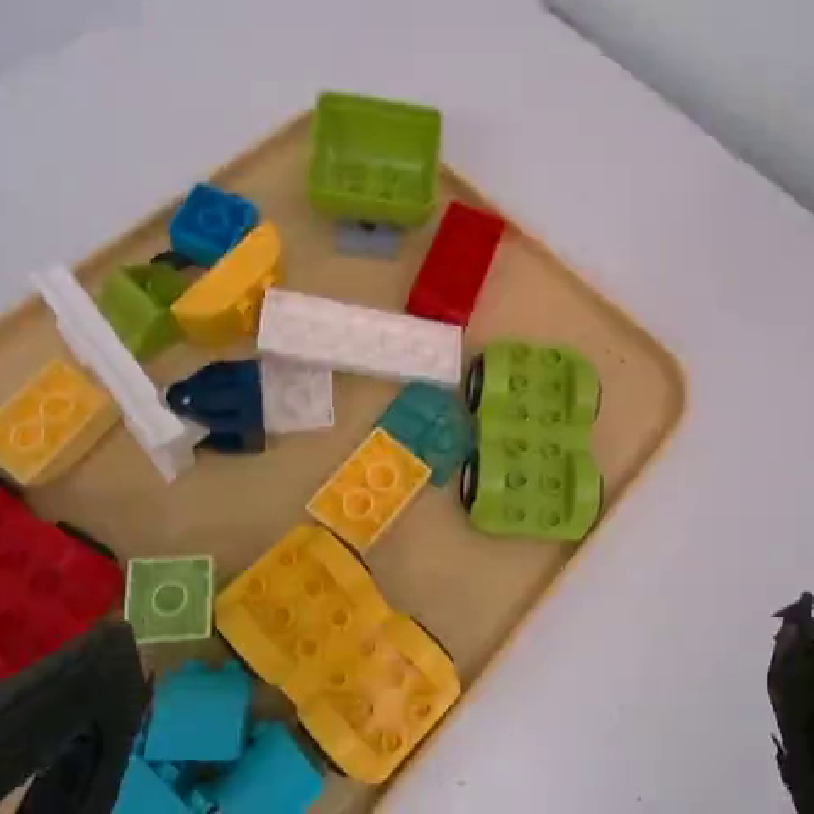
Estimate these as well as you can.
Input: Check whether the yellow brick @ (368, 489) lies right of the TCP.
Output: No.
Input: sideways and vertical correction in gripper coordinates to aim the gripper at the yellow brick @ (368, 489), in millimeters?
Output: You'd move 38 millimeters to the left and 84 millimeters down.
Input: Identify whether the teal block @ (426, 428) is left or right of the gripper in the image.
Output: From what I can see, left.
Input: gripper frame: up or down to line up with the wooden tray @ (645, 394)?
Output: In gripper coordinates, pointing straight at the wooden tray @ (645, 394) requires the gripper to move down.
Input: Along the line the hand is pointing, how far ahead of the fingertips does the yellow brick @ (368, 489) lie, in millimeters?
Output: 175 millimeters.
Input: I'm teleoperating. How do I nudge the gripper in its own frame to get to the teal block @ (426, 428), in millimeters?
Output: Using the gripper's own axes, the move from the fingertips to the teal block @ (426, 428) is 14 millimeters to the left, 71 millimeters down and 207 millimeters forward.
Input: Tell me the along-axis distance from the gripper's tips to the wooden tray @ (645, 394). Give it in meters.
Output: Still 0.251 meters.
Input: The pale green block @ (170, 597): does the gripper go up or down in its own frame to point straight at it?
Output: It's down.
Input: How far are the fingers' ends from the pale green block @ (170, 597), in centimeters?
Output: Something like 20.3 centimeters.
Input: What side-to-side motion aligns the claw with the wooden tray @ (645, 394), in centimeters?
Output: Looks like 10.0 centimeters to the right.
